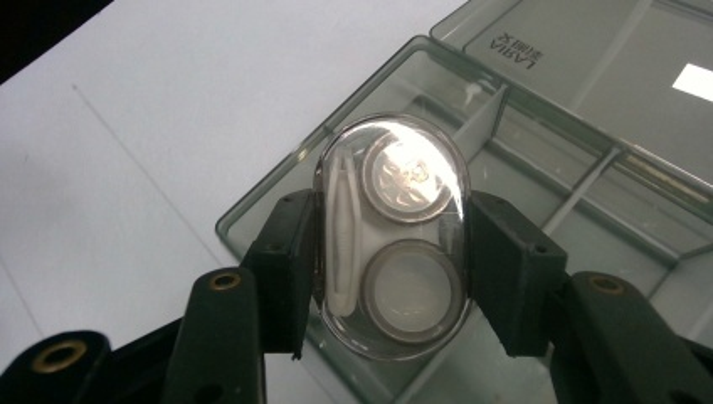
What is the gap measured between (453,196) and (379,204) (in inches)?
0.73

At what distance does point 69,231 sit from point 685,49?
355 mm

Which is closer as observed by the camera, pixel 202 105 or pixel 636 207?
pixel 636 207

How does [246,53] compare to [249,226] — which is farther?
[246,53]

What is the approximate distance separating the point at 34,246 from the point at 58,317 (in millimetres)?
50

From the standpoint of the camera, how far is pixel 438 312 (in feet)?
0.262

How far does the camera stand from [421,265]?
81 mm

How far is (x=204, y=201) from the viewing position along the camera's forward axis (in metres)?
0.205

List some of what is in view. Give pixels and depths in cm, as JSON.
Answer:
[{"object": "open grey-green compartment box", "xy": [540, 160], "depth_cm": 18.0}]

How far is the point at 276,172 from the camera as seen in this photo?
0.157m

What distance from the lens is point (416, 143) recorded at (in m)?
0.086

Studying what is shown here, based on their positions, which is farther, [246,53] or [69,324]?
[246,53]

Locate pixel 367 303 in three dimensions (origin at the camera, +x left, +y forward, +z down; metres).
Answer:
(-0.003, 0.080, 0.022)

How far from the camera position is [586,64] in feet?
0.642

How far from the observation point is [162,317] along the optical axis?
0.184 metres

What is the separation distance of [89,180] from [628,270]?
0.960 feet

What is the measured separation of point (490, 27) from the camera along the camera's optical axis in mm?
211

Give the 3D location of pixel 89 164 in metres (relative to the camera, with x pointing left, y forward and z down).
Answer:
(0.168, 0.230, -0.024)
